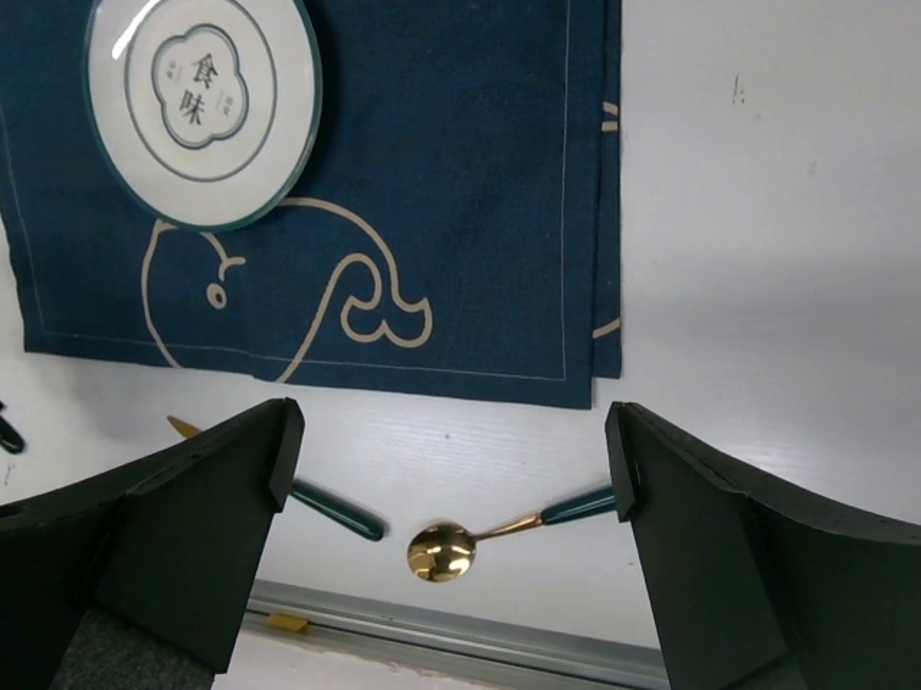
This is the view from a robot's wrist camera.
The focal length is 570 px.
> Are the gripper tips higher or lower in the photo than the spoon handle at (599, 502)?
Higher
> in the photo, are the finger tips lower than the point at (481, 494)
No
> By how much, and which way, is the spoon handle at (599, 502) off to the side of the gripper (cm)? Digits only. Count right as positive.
8.3
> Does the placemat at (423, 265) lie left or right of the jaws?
left
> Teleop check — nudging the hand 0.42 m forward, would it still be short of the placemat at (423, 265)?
No
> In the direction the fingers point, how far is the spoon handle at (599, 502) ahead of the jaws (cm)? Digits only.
6.6
